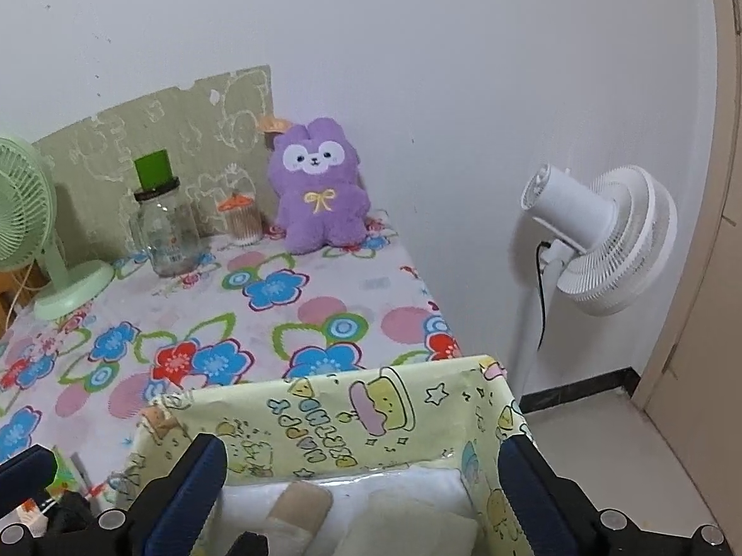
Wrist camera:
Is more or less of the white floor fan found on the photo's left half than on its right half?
Less

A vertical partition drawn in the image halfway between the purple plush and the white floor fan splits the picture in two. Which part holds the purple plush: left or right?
Left

